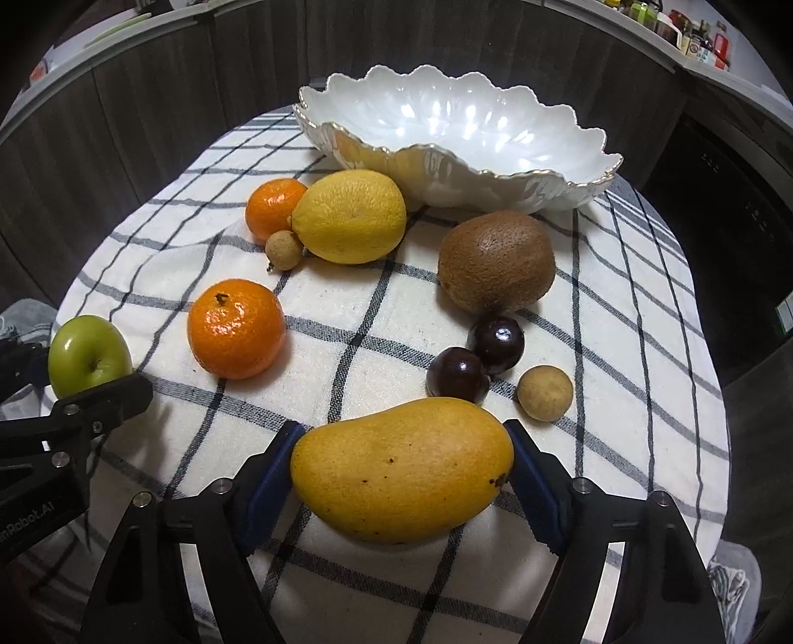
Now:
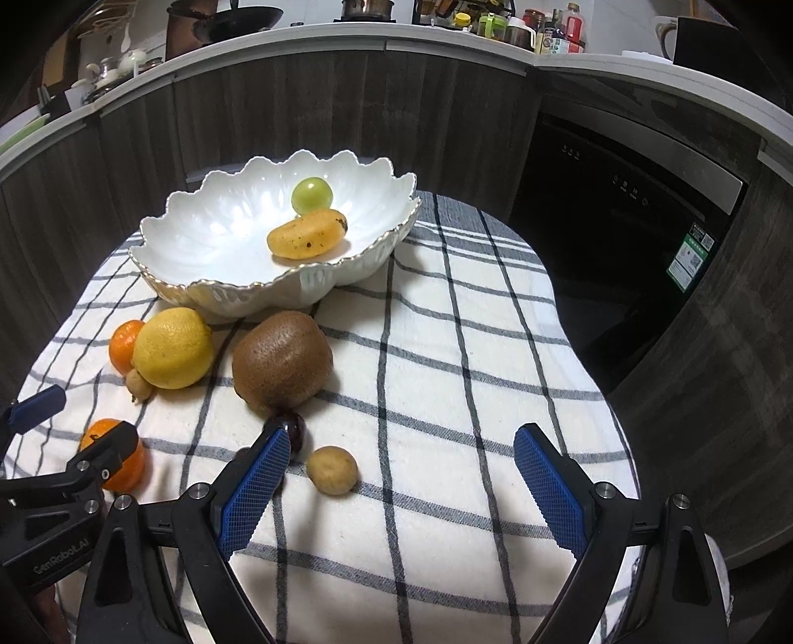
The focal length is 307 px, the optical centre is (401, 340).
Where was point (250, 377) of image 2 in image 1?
[483, 265]
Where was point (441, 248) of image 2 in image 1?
[610, 209]
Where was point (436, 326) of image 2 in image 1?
[616, 280]
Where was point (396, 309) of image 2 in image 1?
[583, 250]
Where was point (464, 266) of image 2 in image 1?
[630, 233]
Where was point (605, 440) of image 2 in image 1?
[720, 437]
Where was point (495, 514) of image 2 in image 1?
[651, 474]
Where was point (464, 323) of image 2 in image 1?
[636, 286]
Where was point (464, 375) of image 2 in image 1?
[639, 333]
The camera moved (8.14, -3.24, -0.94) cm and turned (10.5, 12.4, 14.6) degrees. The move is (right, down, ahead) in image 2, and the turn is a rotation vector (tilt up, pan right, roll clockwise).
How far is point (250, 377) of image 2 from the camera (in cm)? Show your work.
Same point in image 1: (483, 265)
Lens distortion: too large to triangulate
Estimated depth: about 15.2 cm
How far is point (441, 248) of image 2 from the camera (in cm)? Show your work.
Same point in image 1: (610, 209)
Lens distortion: too large to triangulate
Estimated depth: about 32.0 cm
